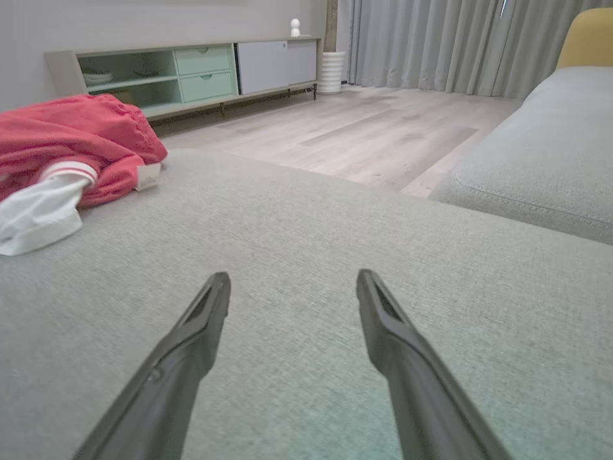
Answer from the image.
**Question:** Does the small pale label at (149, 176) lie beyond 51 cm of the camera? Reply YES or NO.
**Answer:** NO

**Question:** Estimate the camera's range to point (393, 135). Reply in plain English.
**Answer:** About 192.1 cm from the camera.

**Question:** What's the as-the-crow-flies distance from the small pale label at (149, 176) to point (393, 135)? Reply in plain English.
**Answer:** The distance is about 178.8 cm.

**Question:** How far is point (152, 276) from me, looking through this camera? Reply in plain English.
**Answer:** Estimated at 20.7 cm.

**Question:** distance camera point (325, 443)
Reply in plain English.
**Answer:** It's roughly 11.6 cm from the lens.

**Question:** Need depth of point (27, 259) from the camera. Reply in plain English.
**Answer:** About 23.3 cm from the camera.

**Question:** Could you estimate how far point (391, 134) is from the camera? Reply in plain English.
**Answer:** Roughly 192.3 cm from the viewpoint.

